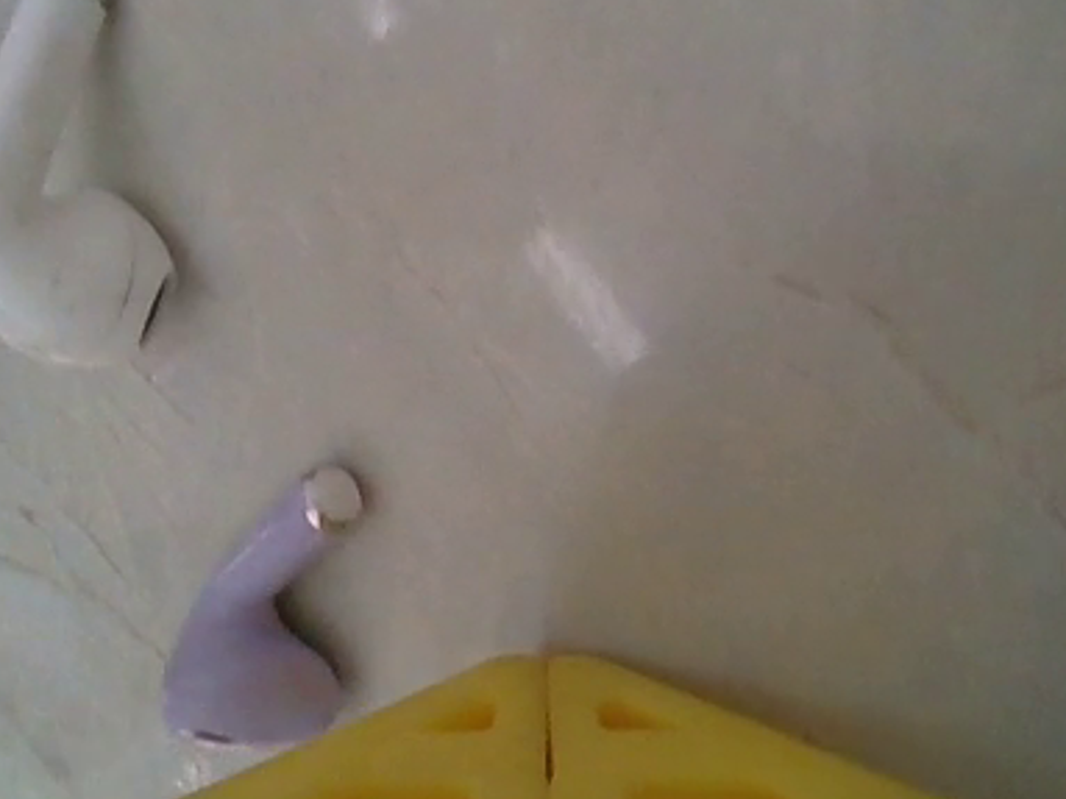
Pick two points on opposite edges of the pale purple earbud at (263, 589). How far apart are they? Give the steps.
Physical span ≈ 2.2 cm
Edge pixels: (246, 742), (273, 507)
Apparent span = √((273 − 246)² + (742 − 507)²) = 237 px
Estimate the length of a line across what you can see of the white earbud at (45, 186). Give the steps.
Physical span ≈ 2.8 cm
Edge pixels: (6, 32), (91, 363)
Apparent span = √((91 − 6)² + (363 − 32)²) = 342 px
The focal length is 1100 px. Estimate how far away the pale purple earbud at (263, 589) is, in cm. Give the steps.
Distance = focal length × physical span / apparent span = 1100 × 2.2 / 237 = 10.2 cm
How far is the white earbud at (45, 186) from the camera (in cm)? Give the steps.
Distance = focal length × physical span / apparent span = 1100 × 2.8 / 342 = 9.0 cm
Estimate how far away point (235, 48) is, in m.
0.09
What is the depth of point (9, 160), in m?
0.09
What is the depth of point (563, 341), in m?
0.08
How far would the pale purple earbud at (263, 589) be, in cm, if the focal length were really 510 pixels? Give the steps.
Distance = focal length × physical span / apparent span = 510 × 2.2 / 237 = 4.7 cm
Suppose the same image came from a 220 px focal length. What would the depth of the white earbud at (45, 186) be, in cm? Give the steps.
Distance = focal length × physical span / apparent span = 220 × 2.8 / 342 = 1.8 cm
